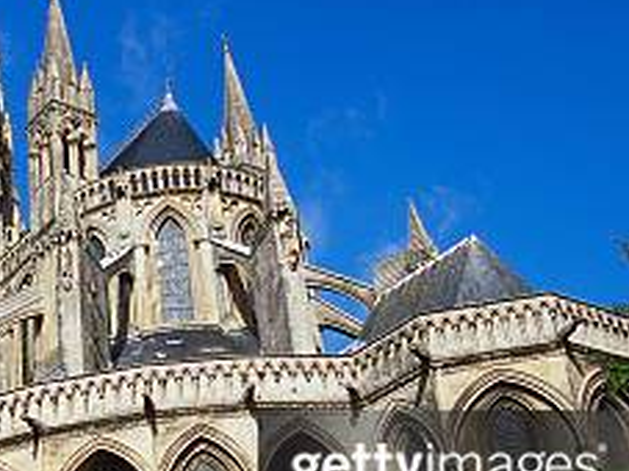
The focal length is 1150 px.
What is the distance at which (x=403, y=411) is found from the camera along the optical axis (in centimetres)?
2239

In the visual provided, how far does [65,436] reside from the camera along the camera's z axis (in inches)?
896

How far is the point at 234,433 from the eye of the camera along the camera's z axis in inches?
892

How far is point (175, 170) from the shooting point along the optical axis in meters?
33.3

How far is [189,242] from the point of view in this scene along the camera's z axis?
32.6 m

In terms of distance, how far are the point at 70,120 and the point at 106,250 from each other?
21.2 ft

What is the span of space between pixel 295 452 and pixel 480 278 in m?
5.12

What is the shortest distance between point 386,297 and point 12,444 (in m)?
9.78

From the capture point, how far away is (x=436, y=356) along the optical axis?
71.9ft

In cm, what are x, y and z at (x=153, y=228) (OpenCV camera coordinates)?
(-457, -21, 3257)

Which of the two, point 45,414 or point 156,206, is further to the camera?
point 156,206

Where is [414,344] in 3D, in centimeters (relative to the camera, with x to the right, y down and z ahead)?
(181, 205, 2196)

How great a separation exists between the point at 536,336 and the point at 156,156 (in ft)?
51.7

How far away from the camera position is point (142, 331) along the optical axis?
1211 inches

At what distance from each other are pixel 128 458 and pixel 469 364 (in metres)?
6.77

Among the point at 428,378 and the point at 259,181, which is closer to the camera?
the point at 428,378

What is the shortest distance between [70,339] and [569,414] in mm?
11502

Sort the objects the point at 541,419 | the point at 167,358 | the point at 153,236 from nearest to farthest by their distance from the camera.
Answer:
1. the point at 541,419
2. the point at 167,358
3. the point at 153,236

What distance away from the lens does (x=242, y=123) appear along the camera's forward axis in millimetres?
37513

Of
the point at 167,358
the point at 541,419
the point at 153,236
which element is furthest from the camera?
the point at 153,236

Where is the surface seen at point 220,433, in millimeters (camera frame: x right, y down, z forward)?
(-1850, 3928, 22623)

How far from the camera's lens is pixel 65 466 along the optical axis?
73.8 feet

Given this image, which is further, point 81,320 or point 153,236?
point 153,236
